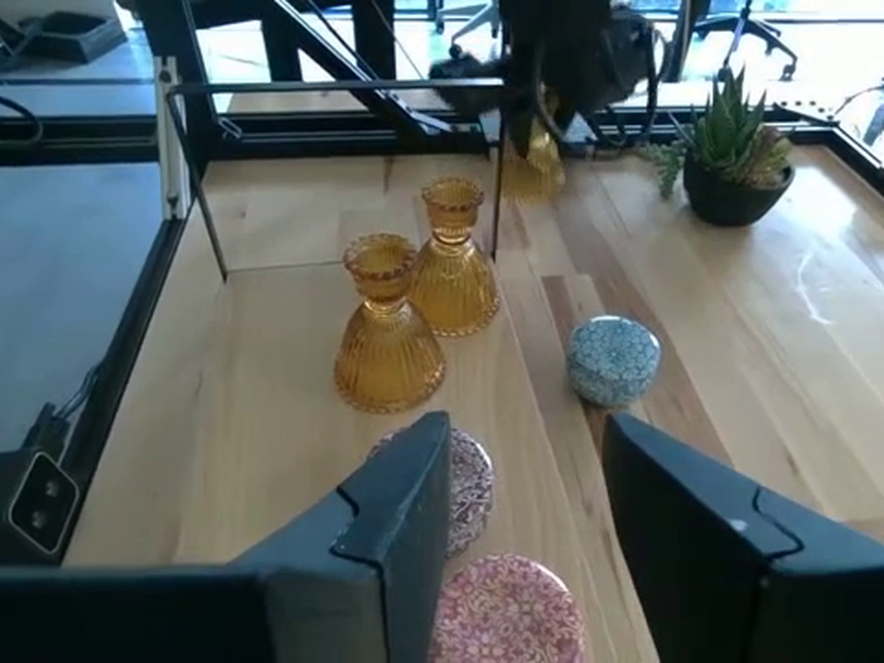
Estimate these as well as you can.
Is the width of the pale blue holder at (614,348) under 4 inches? Write 1 for yes and 0 for no. -> 1
Starting at the pale blue holder at (614,348) in the picture, would you move down or up to reach the pink patterned holder at (509,614)? -> Down
Suppose the pink patterned holder at (509,614) doesn't move. Would the pale blue holder at (614,348) have to travel farther from the camera or closer to the camera to reach it? -> Closer
right or left: to end up in the horizontal centre of the frame, which way does the pale blue holder at (614,348) move? -> Left
